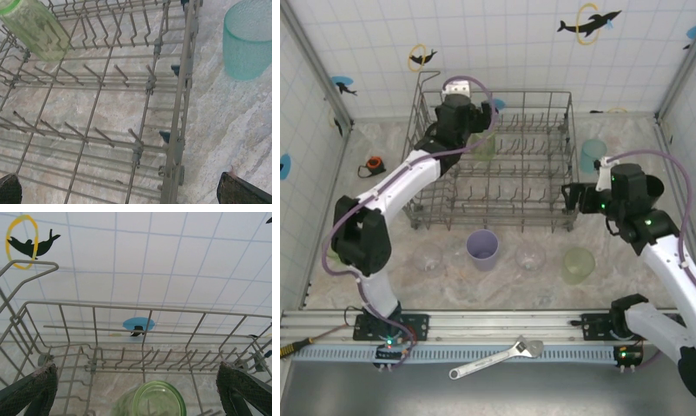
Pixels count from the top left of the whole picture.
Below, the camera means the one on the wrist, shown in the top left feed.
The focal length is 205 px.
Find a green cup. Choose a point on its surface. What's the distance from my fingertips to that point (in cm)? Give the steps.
Where the fingertips would meet: pixel (118, 184), depth ≈ 9.5 cm
Green cup: pixel (29, 22), depth ≈ 32.3 cm
Forward = object depth - fingertip depth = 32.3 - 9.5 = 22.8 cm
Right of the fingertips ≈ -13.8 cm
Down from the fingertips ≈ -17.5 cm
Straight-line distance = √(forward² + right² + down²) = √(22.8² + (-13.8)² + (-17.5)²) = 31.9 cm
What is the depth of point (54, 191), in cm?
33.7
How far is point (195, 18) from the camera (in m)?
0.291
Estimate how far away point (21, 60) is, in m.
0.525
